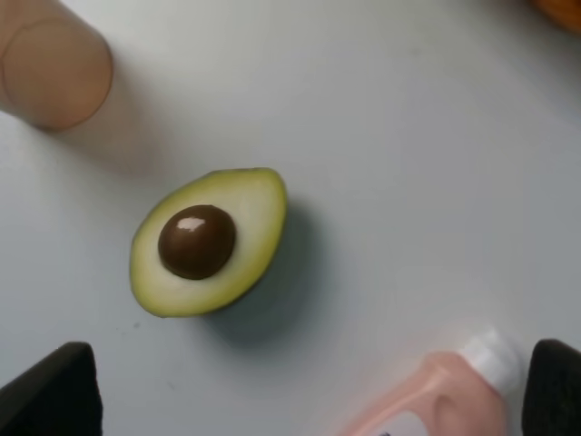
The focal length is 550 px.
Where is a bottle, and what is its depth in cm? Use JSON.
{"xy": [437, 400], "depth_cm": 24.5}
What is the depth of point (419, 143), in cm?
28.1
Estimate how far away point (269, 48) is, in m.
0.29
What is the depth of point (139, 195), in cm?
29.9
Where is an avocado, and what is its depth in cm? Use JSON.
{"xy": [208, 241], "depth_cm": 23.7}
